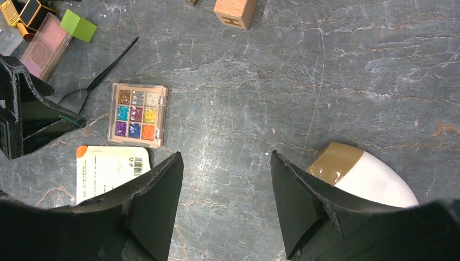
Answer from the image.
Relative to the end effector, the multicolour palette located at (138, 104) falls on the left.
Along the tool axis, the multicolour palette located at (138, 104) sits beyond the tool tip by 11.7 centimetres.
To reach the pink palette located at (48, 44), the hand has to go left.
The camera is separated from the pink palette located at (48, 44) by 31.2 centimetres.
